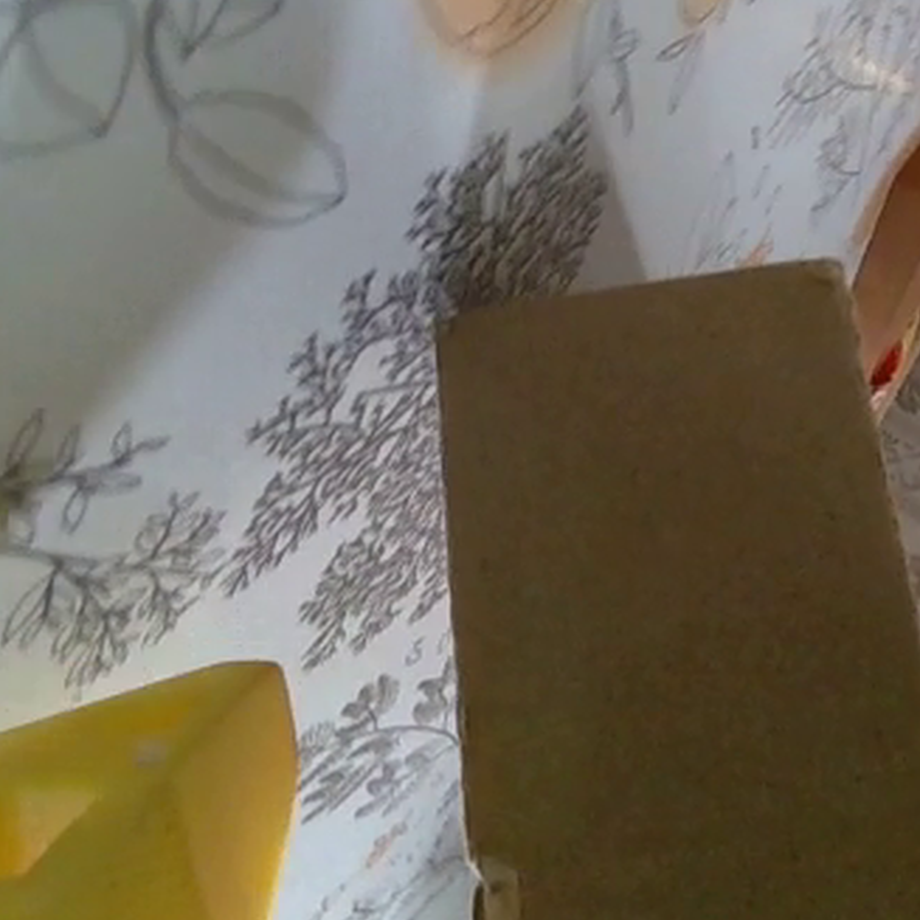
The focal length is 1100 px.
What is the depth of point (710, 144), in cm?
15.8
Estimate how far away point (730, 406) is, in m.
0.101
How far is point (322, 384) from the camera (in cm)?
9.9
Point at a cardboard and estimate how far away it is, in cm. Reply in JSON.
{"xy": [710, 791], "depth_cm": 8.9}
